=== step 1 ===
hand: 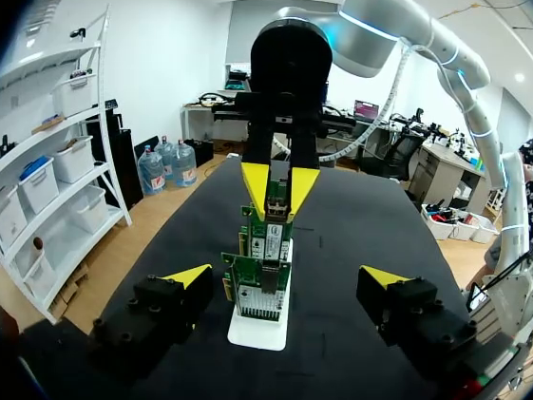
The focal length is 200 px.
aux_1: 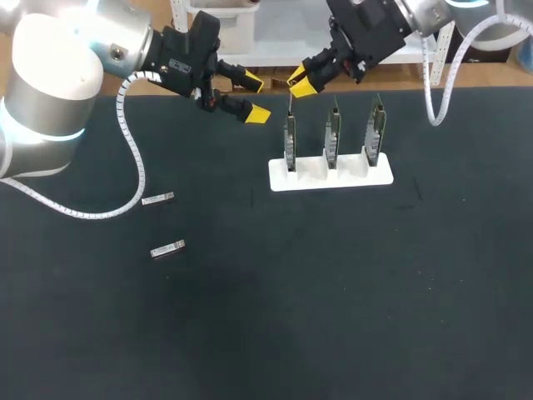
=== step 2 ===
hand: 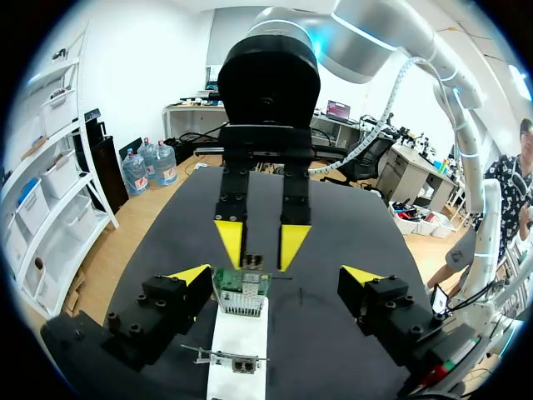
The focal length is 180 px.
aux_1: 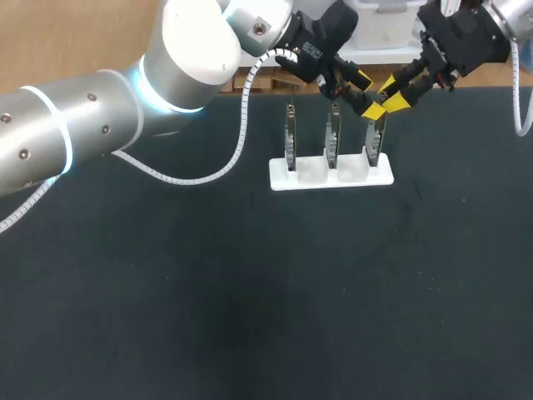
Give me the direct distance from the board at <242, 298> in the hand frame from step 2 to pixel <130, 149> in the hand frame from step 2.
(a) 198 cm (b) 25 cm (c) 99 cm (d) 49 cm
a
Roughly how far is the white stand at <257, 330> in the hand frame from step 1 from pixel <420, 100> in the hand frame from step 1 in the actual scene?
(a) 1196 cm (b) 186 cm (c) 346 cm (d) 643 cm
c
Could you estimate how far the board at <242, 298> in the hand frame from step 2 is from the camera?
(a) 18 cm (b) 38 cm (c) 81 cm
a
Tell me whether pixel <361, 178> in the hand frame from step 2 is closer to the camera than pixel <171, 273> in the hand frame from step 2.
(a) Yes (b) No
b
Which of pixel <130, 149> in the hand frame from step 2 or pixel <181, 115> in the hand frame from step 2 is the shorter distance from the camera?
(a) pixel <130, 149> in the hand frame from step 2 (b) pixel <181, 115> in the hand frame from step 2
a
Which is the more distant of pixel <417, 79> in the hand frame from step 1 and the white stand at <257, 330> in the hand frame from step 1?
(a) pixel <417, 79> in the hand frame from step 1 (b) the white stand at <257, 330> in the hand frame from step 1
a
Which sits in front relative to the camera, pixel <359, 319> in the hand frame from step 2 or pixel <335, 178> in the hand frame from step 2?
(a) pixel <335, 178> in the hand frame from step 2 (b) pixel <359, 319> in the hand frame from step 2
b
